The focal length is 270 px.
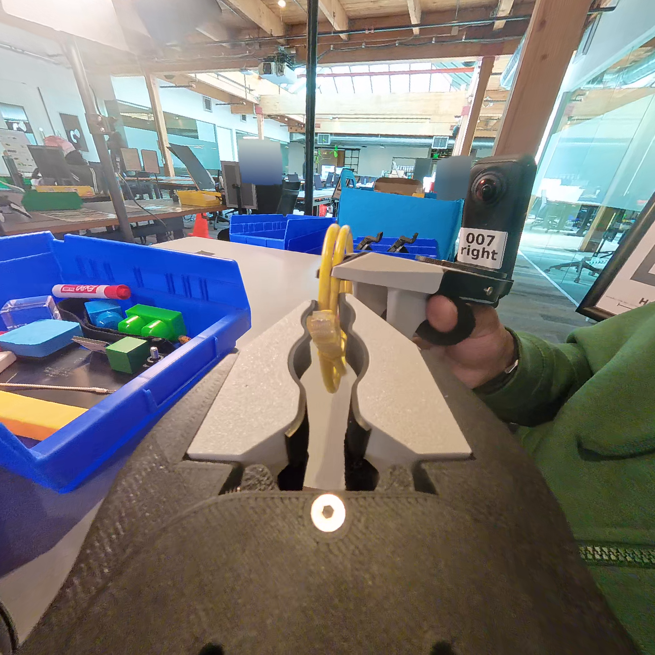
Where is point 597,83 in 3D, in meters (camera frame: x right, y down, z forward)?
(3.502, -3.170, 3.564)

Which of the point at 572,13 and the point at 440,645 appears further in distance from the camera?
the point at 572,13

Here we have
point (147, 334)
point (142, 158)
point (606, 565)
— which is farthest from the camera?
point (142, 158)

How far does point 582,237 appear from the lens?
3680mm

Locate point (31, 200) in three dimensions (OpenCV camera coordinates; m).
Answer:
(-1.727, -0.744, 1.604)

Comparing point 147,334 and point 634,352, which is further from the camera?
point 147,334

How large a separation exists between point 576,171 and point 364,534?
5404 millimetres

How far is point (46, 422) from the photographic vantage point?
0.644 feet

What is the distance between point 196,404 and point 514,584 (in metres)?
0.07

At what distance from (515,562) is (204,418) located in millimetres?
70

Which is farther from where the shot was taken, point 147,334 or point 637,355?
point 147,334

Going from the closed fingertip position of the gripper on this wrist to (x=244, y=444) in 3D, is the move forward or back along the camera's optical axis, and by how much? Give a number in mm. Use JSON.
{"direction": "back", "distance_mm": 86}

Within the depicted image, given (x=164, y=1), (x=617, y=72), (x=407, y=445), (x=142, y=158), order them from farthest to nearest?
(x=142, y=158), (x=617, y=72), (x=164, y=1), (x=407, y=445)

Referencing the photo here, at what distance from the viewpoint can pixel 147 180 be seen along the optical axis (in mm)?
4615

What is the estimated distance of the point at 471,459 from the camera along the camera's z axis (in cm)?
6.3

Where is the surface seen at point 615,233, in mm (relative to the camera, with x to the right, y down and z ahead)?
(3378, -1105, 3219)

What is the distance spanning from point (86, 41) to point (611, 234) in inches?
187.23

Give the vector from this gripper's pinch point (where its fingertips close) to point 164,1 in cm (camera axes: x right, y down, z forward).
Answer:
(-29.7, -57.7, 34.8)

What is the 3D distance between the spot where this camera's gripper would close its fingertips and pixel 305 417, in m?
0.11

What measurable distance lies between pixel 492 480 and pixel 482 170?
0.23 meters

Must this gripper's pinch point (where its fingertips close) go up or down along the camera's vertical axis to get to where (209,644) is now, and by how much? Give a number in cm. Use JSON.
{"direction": "down", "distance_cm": 6.0}

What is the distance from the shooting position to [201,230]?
4124mm

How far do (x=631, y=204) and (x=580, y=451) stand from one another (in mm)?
4185

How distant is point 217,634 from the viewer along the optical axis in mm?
38

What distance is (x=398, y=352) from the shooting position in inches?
3.72

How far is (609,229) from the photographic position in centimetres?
327.4

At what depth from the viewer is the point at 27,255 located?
13.29 inches
